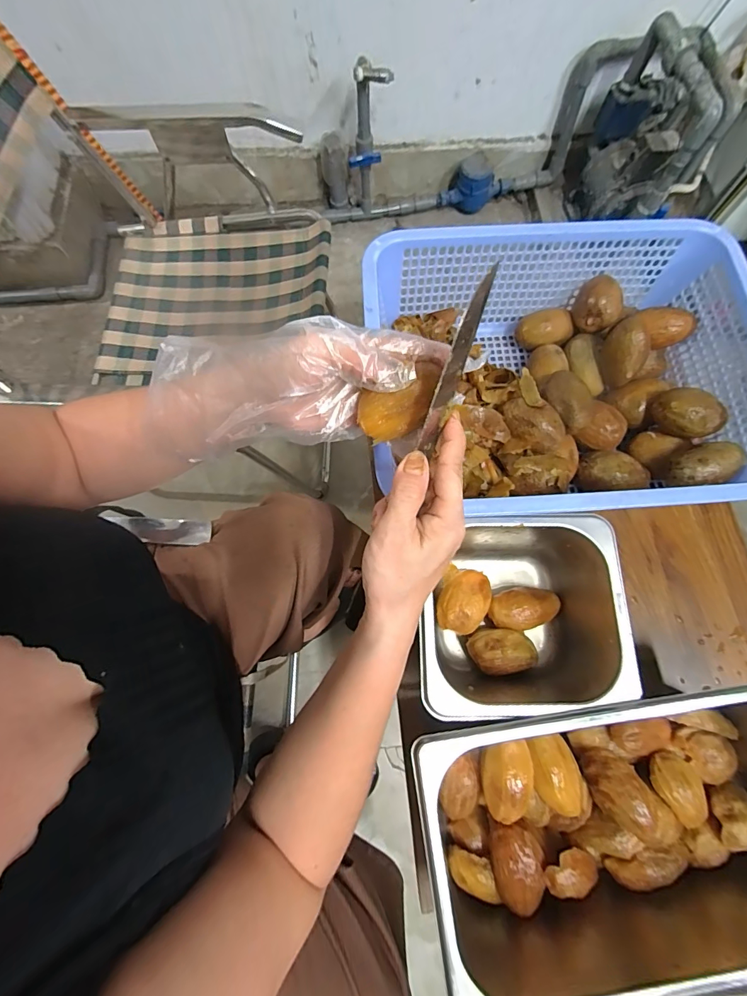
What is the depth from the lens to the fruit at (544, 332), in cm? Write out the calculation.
Edges: (514, 334), (573, 324)
Real size across the view: about 7.0 cm
Size in pixels = sqrt((573 - 514)^2 + (334 - 324)^2) = 60 px
Focal length: about 410 px
Distance = focal length * real size / size in pixels = 410 * 7.0 / 60 = 47.8 cm
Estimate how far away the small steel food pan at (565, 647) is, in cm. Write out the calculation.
Edges: (418, 633), (633, 633)
Real size across the view: about 19.9 cm
Size in pixels = 633 - 418 = 215 px
Distance = focal length * real size / size in pixels = 410 * 19.9 / 215 = 37.9 cm
